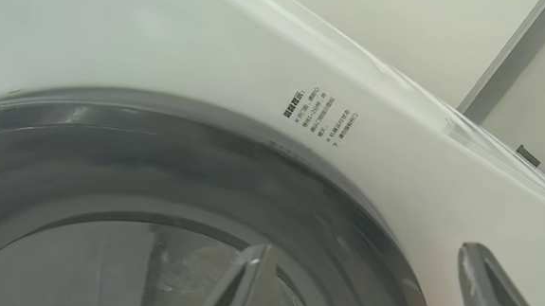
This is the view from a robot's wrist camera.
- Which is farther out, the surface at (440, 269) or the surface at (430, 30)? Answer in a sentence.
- The surface at (430, 30), it's more distant.
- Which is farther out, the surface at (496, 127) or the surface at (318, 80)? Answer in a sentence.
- The surface at (496, 127), it's more distant.
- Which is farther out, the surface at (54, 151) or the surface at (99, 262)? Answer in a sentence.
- The surface at (99, 262), it's more distant.
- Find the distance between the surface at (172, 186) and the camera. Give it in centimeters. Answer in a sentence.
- It's 37.1 centimeters away.
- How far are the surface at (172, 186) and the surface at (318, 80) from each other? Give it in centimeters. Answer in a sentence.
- It comes to 13.3 centimeters.
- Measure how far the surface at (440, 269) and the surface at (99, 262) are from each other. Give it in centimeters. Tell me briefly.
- Roughly 30.4 centimeters in a straight line.
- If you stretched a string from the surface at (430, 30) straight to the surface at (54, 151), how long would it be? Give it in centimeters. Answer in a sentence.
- It comes to 74.6 centimeters.
